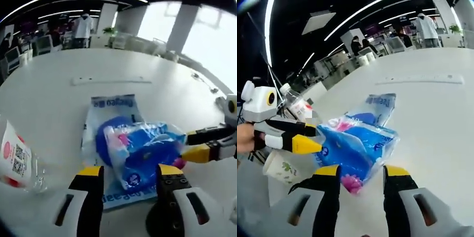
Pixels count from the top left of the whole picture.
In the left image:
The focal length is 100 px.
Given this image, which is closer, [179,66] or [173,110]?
[173,110]

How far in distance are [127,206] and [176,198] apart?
9.7 centimetres

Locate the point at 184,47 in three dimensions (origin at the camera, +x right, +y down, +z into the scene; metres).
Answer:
(1.558, -1.783, 1.740)

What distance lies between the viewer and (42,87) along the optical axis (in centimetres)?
25.7

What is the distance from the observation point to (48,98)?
0.751ft

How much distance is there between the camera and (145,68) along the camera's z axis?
500mm

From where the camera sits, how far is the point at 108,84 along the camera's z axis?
31.1 centimetres

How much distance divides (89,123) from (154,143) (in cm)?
11.6

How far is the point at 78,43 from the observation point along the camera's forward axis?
6.237 feet

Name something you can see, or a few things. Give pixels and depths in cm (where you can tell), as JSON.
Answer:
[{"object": "long white strip", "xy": [109, 79], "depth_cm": 33.4}, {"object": "white table", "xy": [57, 98], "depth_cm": 23.3}, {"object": "clear bottle", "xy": [8, 158]}, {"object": "person", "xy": [82, 26]}]

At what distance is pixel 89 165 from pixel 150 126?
5.19 inches

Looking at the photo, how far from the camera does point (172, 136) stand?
0.536ft

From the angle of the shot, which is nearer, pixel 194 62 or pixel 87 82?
pixel 87 82

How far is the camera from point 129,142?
15.4 centimetres

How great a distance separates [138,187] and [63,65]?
1.696 feet

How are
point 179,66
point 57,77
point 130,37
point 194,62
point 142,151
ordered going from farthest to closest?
point 194,62 > point 130,37 > point 179,66 > point 57,77 > point 142,151

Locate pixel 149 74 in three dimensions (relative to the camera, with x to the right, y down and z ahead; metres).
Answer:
(0.136, -0.201, 0.437)

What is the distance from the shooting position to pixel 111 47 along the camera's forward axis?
251.0 centimetres
